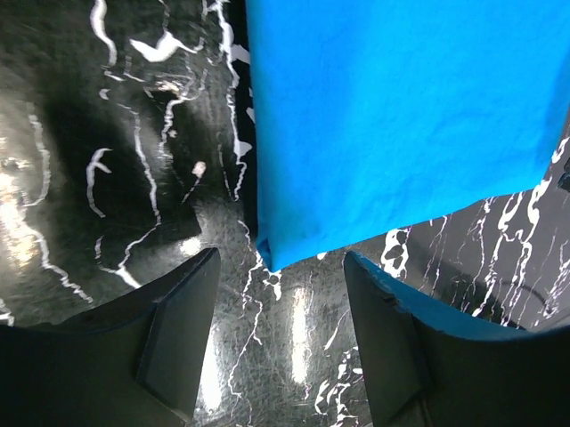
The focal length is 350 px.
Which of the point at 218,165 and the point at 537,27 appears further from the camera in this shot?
the point at 537,27

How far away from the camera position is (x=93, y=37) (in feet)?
0.377

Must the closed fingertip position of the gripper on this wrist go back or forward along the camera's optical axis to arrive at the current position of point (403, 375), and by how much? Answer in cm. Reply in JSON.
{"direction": "back", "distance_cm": 6.8}

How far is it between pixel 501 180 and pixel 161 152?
8.61 inches

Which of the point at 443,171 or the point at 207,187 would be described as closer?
the point at 207,187

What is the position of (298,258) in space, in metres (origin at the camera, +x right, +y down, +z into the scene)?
(0.006, 0.021, 0.173)

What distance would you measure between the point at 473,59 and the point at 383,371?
171 millimetres

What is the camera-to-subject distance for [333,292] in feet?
0.726

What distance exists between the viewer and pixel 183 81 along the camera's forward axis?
13.3 centimetres

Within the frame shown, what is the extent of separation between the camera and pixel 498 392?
51 millimetres

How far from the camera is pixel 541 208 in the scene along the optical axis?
0.316 m

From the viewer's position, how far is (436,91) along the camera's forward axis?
17.9 centimetres

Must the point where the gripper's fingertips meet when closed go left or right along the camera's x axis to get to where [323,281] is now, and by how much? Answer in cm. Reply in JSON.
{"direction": "right", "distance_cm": 2.5}

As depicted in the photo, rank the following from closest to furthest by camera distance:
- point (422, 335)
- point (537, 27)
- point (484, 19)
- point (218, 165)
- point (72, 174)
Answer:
point (422, 335)
point (72, 174)
point (218, 165)
point (484, 19)
point (537, 27)

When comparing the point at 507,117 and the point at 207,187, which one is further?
the point at 507,117

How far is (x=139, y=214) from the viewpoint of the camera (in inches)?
5.69

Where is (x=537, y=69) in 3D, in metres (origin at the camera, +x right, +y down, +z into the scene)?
(0.155, -0.091, 0.211)

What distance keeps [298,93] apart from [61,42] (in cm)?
8.3

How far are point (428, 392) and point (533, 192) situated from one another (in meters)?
0.301

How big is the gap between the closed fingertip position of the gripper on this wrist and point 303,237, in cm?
2.3

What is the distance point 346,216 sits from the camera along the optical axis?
6.95 inches

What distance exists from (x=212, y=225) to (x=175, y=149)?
3.9cm

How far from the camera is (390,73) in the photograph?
15.9 cm

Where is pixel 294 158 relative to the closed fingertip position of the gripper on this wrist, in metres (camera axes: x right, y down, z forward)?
(0.005, -0.044, 0.001)

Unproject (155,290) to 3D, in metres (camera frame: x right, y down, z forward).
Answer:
(-0.037, 0.021, 0.097)

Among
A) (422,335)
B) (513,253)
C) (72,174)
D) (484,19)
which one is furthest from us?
(513,253)

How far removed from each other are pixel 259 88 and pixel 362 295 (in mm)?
88
